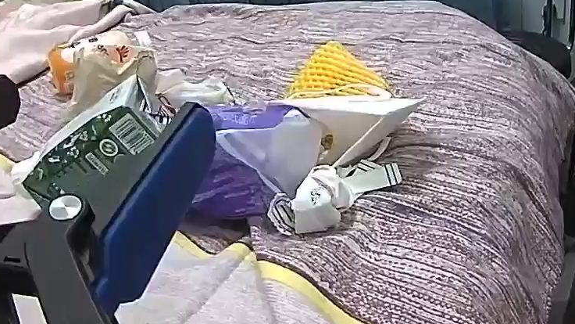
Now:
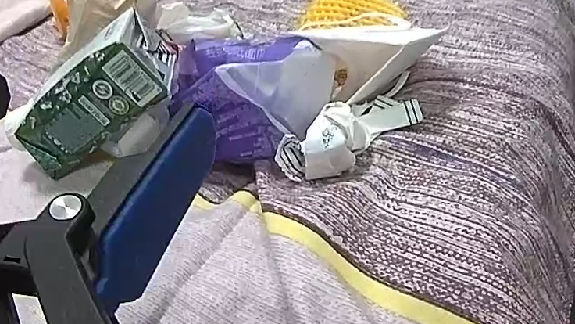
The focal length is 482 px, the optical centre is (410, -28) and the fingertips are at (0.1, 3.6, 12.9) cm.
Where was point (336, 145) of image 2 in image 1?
[323, 204]
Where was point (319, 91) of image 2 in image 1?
[307, 155]
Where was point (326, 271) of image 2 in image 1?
[314, 311]
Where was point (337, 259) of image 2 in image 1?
[324, 301]
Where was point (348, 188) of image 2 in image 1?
[333, 241]
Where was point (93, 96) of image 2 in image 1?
[99, 153]
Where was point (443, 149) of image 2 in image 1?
[420, 208]
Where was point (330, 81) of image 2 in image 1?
[317, 146]
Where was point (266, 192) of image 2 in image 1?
[260, 244]
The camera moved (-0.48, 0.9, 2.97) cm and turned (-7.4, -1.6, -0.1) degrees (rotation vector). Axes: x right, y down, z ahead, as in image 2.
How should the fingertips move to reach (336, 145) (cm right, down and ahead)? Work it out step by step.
In image 1: (323, 204)
Lens distortion: too large to triangulate
Depth ≈ 22.1 cm
Right of the camera ≈ -3.6 cm
Down from the camera ≈ 8.4 cm
Offset = (right, down, depth) − fingertips = (-3.6, 8.4, 22.1) − (0.1, 3.6, 12.9) = (-3.7, 4.8, 9.2) cm
Between the fingers? no
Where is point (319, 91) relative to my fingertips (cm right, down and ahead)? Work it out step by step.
In image 1: (307, 155)
Lens distortion: too large to triangulate
Depth ≈ 26.3 cm
Right of the camera ≈ -5.1 cm
Down from the camera ≈ 6.7 cm
Offset = (right, down, depth) − fingertips = (-5.1, 6.7, 26.3) − (0.1, 3.6, 12.9) = (-5.2, 3.1, 13.4) cm
Between the fingers? no
